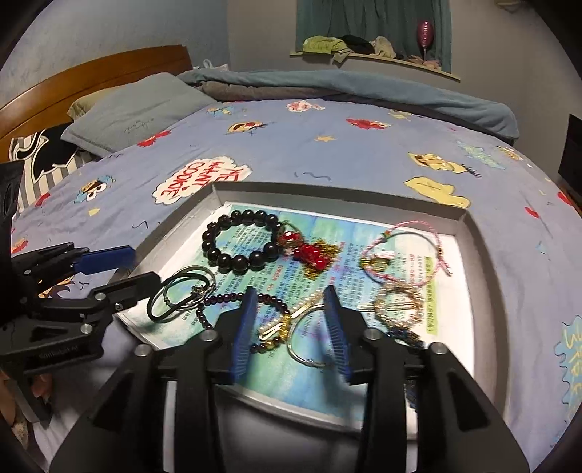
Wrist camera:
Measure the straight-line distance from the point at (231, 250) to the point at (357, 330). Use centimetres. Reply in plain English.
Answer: The 3D distance between the point at (231, 250) and the point at (357, 330) comes to 15.4 centimetres.
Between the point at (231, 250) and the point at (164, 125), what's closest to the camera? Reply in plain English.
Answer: From the camera's viewpoint, the closer of the point at (231, 250) and the point at (164, 125) is the point at (231, 250).
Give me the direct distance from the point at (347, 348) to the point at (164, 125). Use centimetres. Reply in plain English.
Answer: A straight line from the point at (347, 348) to the point at (164, 125) would be 89.3 centimetres long.
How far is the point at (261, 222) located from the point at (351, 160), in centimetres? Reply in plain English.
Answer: Measured point to point, the point at (261, 222) and the point at (351, 160) are 21.2 centimetres apart.
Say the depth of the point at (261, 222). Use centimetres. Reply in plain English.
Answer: From the lens, the point at (261, 222) is about 23.3 centimetres away.
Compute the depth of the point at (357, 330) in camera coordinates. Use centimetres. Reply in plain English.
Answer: Measured from the camera, the point at (357, 330) is 8.2 centimetres away.
